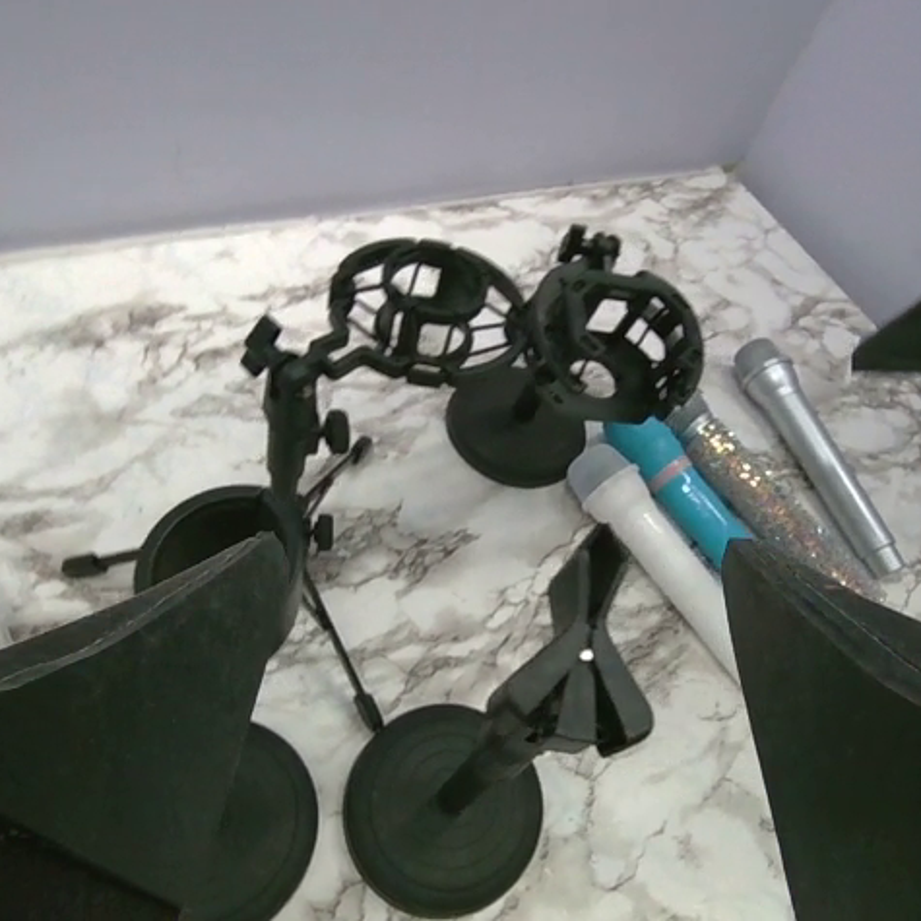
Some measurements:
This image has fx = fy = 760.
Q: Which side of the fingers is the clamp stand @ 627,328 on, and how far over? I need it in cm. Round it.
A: 6cm to the right.
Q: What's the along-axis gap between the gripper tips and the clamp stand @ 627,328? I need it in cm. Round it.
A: Approximately 27cm.
